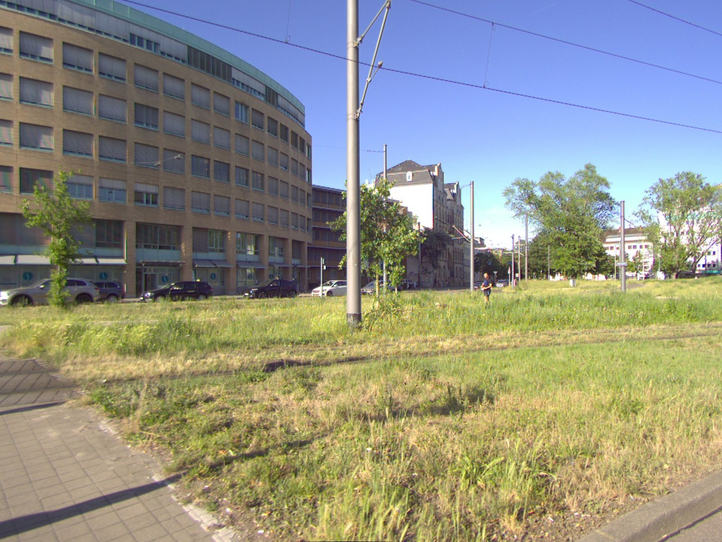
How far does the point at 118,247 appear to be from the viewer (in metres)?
40.0

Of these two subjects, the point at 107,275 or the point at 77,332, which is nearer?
the point at 77,332

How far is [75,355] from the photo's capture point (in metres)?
7.60

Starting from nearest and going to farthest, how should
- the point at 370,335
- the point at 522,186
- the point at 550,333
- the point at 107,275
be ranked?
the point at 370,335 → the point at 550,333 → the point at 107,275 → the point at 522,186

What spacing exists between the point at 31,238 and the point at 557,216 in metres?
75.5

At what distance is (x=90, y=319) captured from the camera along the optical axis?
10.7 metres

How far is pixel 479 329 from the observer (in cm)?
1165

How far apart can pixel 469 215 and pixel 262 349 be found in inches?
1582

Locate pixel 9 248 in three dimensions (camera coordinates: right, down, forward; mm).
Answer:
(-28207, -1756, 35012)

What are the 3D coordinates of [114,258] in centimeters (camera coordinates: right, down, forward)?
(-2181, -109, 3879)

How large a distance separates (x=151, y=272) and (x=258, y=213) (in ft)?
47.2

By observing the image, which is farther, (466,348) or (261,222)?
(261,222)

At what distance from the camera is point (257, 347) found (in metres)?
8.72

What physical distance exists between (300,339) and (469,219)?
3864 cm

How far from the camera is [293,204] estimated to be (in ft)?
197

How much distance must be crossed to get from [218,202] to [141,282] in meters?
11.4

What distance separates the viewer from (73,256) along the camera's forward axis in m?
17.8

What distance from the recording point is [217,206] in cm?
4733

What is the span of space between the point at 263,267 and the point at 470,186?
2536 centimetres

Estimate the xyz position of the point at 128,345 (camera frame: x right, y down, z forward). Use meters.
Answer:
(-4.39, 1.35, 8.27)

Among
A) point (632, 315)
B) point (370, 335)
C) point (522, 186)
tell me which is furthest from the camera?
point (522, 186)

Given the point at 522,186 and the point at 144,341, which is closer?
the point at 144,341

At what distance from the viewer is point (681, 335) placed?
10.5 metres
